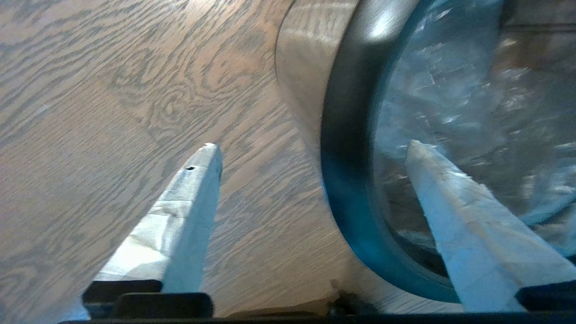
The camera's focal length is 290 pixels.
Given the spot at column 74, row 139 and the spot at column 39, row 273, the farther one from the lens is the spot at column 39, row 273.
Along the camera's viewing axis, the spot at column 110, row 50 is 0.390 meters out.
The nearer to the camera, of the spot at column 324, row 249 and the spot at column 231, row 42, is the spot at column 231, row 42.
